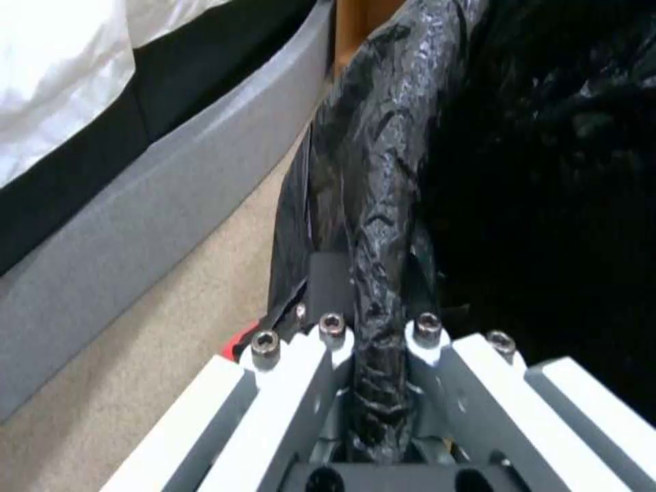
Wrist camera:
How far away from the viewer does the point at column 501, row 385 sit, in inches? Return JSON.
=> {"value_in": 2.9}
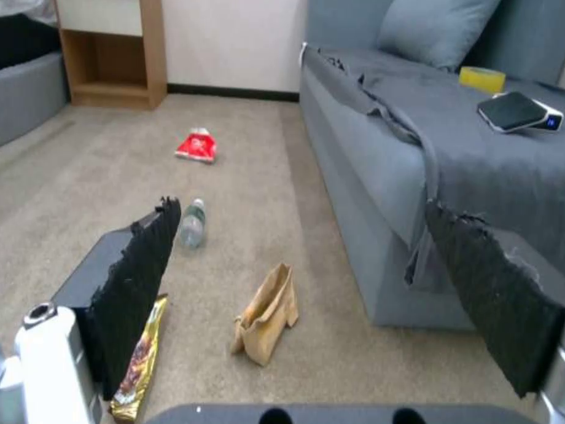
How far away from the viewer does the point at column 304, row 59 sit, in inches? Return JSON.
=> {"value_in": 56.8}
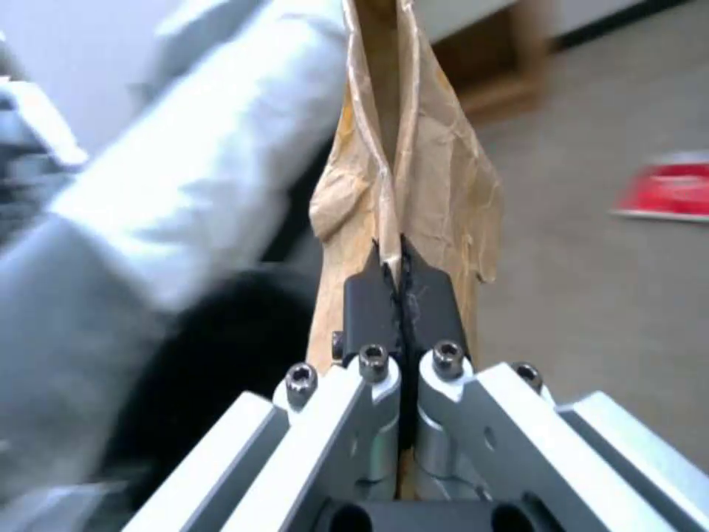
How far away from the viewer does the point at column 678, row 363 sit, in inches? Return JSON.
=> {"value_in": 20.8}
